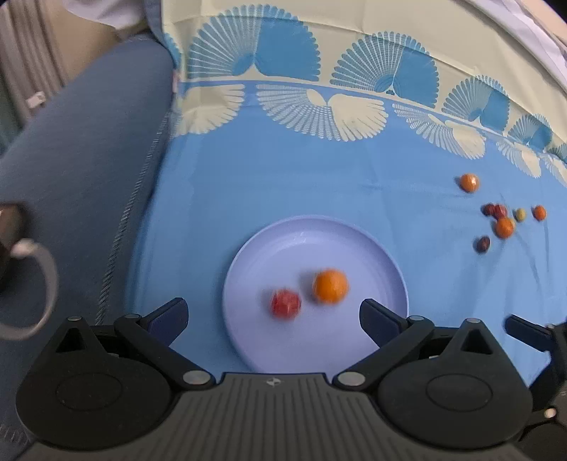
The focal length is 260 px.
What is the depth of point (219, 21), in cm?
36.2
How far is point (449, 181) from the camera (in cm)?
40.7
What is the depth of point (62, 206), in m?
0.18
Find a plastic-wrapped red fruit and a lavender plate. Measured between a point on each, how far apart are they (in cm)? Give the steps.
Plastic-wrapped red fruit: pixel (286, 301), depth: about 25.6 cm
Lavender plate: pixel (325, 338), depth: about 26.0 cm
Offset across the image: about 6.0 cm
Depth offset = 26.0 - 25.6 = 0.4 cm
Straight-line distance = sqrt(offset across the image^2 + depth offset^2) = sqrt(6.0^2 + 0.4^2) = 6.0 cm
